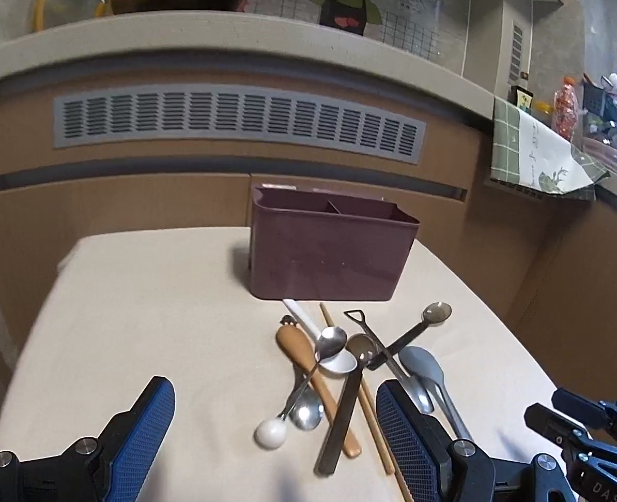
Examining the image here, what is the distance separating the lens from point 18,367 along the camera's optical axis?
185 millimetres

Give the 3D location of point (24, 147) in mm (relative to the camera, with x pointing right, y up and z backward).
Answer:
(-414, 178, -316)

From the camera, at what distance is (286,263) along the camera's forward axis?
330 mm

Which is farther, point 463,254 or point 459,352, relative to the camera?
point 463,254

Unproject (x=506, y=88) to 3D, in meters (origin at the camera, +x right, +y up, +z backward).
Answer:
(0.767, 0.646, -0.929)

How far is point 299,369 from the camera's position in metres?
0.267

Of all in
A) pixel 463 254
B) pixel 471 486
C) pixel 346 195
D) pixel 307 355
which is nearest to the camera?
pixel 471 486

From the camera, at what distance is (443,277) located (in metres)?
0.488

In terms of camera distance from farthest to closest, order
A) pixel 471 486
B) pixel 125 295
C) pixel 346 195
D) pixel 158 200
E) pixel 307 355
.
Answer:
pixel 158 200 > pixel 346 195 > pixel 125 295 > pixel 307 355 > pixel 471 486

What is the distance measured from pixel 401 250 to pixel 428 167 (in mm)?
282

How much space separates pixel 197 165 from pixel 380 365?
1.211 ft

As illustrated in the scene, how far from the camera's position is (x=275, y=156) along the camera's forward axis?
1.531 ft

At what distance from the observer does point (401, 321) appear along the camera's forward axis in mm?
359

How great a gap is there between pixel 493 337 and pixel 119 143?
581mm

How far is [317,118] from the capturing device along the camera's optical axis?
45.8cm

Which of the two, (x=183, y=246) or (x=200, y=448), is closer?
(x=200, y=448)

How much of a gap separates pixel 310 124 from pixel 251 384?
376mm

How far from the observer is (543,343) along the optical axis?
0.742 meters

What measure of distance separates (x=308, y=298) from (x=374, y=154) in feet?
0.947

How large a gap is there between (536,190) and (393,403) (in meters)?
0.742

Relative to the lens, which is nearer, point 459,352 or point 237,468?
point 237,468

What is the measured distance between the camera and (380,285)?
1.229ft

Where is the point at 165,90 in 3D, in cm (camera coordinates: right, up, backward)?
(-18.8, 23.0, -36.9)
